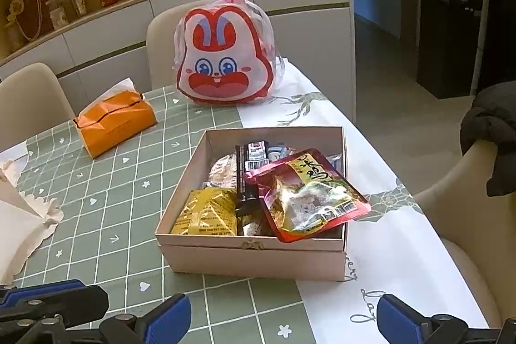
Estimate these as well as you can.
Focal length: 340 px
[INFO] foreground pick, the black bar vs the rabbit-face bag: The black bar
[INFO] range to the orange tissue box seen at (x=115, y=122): 0.59 metres
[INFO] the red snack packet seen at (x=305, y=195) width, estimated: 0.09 metres
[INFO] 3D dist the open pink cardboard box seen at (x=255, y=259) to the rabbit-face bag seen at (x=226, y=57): 0.42 metres
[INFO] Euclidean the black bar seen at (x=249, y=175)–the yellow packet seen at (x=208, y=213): 0.07 metres
